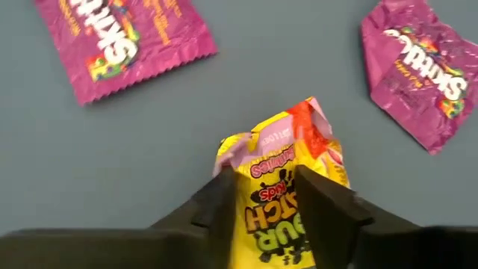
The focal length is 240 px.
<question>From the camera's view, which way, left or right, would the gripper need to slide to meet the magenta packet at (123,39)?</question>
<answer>Left</answer>
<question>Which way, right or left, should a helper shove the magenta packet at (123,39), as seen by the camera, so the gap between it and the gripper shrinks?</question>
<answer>Right</answer>
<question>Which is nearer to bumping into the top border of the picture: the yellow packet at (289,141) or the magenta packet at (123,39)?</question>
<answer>The magenta packet</answer>
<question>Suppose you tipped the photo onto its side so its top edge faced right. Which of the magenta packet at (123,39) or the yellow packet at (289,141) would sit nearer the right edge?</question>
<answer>The magenta packet</answer>
